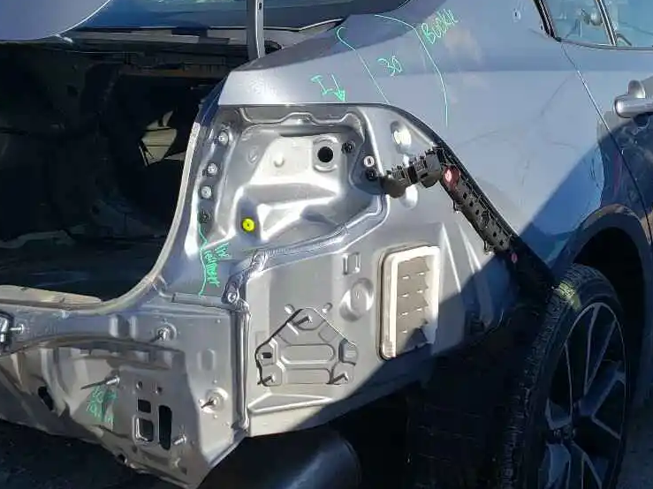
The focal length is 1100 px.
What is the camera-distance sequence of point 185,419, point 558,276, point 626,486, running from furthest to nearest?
point 626,486 → point 558,276 → point 185,419

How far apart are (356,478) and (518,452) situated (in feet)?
1.37

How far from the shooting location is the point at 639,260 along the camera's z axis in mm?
3435

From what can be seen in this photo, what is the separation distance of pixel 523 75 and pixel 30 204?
198 cm

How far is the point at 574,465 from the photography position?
10.4ft

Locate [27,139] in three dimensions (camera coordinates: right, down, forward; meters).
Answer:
(-1.08, -0.38, 3.94)

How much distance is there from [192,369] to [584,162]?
1338mm

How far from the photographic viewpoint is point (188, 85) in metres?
3.80

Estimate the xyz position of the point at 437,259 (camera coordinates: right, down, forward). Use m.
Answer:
(0.25, 0.04, 2.51)

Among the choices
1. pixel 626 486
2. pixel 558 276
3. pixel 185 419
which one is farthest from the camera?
pixel 626 486

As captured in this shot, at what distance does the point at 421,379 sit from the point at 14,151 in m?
1.95

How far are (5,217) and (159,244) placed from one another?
0.58m

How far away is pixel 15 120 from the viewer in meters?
3.88

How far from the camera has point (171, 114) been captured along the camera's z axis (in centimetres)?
402

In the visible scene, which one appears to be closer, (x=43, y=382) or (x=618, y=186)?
(x=43, y=382)

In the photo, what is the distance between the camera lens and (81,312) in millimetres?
2420

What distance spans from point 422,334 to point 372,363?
158 millimetres

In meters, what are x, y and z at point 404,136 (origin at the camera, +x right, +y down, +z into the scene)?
(0.17, -0.24, 2.45)

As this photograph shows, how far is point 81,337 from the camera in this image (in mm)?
2390

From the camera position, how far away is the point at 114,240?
406 centimetres

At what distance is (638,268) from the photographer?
11.3 ft

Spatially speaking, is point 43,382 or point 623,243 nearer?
point 43,382

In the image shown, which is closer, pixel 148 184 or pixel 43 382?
pixel 43 382
